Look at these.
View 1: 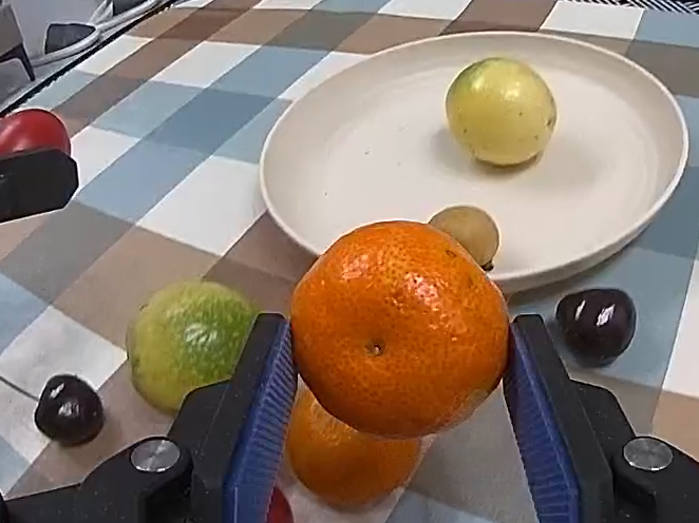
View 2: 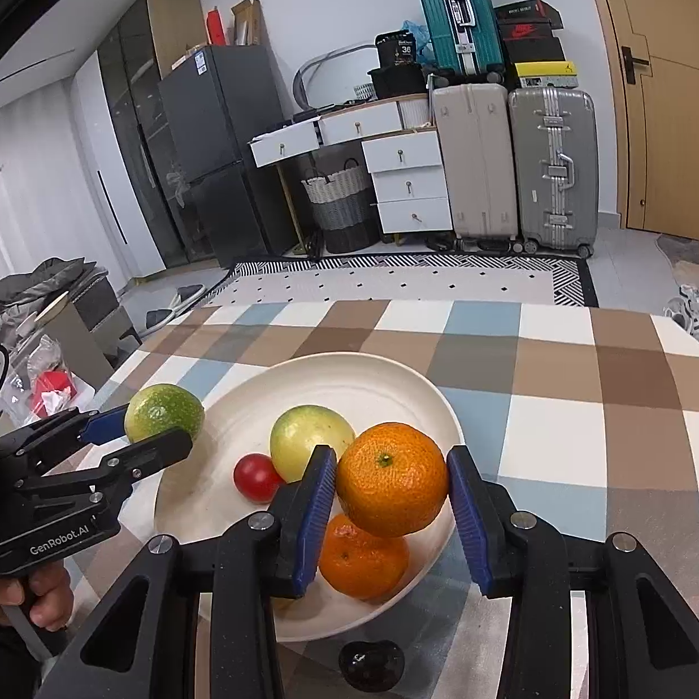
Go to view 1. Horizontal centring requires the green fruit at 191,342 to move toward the right.
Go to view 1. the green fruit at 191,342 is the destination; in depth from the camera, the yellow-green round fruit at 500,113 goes closer
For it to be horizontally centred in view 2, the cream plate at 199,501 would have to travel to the right.
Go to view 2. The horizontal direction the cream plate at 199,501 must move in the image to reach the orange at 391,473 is right.
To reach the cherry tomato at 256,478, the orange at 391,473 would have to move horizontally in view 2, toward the left.
